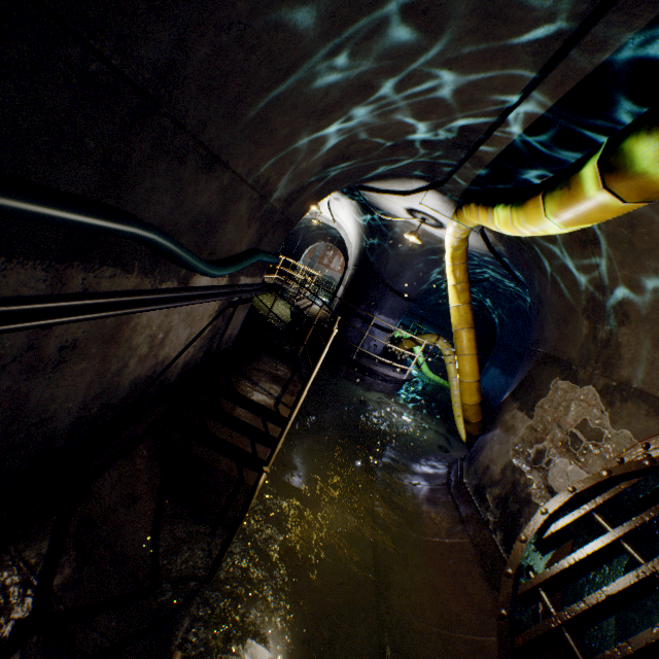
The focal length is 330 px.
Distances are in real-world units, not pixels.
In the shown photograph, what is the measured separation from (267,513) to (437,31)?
4.71 metres

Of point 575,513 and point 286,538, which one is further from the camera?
point 286,538

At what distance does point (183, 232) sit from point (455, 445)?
872 cm

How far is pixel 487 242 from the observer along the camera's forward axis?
685 centimetres

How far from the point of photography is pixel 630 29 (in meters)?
1.74

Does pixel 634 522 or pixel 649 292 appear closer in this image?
pixel 634 522

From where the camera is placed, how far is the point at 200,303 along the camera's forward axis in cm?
326

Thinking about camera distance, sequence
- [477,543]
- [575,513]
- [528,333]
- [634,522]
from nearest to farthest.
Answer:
[634,522], [575,513], [477,543], [528,333]

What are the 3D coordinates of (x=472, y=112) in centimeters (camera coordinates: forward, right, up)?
(311, 135, 205)

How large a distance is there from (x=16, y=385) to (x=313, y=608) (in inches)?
123

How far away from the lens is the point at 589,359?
4125mm

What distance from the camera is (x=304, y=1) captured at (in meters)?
1.62

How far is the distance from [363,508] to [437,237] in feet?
21.5

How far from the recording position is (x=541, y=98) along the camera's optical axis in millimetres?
2475

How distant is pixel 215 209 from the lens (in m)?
2.71

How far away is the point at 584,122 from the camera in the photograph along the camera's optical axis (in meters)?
2.49

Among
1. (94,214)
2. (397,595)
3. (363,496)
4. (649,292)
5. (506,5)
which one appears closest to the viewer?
(94,214)

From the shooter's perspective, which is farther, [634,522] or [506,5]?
[634,522]

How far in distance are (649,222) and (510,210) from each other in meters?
1.37

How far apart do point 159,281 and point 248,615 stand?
9.48ft

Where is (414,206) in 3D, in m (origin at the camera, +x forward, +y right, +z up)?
(6.72, 1.73, 2.51)

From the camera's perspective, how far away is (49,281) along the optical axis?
163cm

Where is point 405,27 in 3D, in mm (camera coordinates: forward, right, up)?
(2035, 467, 1867)
